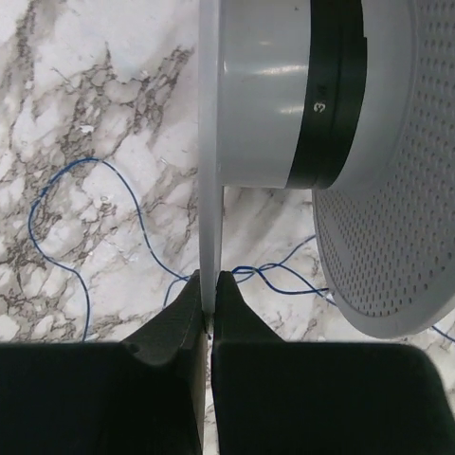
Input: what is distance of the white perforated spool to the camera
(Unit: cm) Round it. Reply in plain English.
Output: About 12cm from the camera.
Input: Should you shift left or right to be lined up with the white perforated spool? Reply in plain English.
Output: That's right.
